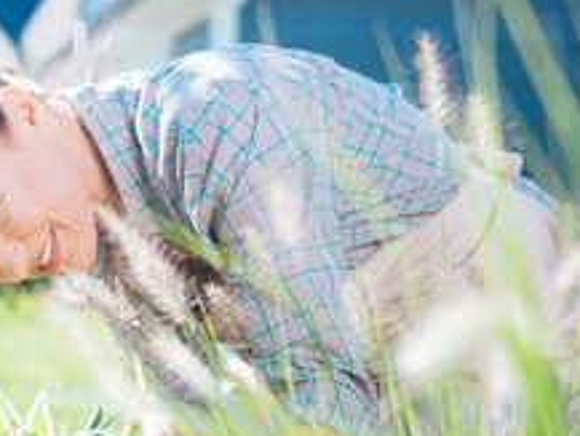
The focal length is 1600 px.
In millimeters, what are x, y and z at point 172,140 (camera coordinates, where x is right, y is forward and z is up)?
(-188, 2559, 124)

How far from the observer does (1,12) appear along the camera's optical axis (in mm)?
35862

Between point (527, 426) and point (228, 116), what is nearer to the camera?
point (527, 426)

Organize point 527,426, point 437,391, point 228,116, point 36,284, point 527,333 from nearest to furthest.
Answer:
point 527,333, point 527,426, point 437,391, point 228,116, point 36,284

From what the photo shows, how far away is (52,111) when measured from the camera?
263 cm

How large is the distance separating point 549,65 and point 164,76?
151 cm

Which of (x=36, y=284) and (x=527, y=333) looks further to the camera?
(x=36, y=284)

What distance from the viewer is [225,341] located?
272 centimetres

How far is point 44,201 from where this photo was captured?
2.50 metres

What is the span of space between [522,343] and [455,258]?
1503 mm

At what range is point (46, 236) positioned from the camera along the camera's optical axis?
2522 mm

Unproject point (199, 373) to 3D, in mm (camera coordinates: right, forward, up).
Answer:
(-102, 1795, -174)

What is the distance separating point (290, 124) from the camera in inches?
98.9

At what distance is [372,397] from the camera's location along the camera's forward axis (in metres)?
2.61

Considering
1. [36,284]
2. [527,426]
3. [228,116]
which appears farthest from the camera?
[36,284]

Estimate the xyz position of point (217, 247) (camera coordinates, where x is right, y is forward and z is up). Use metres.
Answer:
(-0.12, 2.66, -0.05)

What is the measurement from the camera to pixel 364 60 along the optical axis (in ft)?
47.5

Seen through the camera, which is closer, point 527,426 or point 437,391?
point 527,426

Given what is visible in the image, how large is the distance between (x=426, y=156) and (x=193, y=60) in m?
0.44

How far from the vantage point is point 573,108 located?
4.36 ft

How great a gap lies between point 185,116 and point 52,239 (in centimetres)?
29

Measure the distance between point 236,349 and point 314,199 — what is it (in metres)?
0.42

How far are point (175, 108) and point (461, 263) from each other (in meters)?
0.60
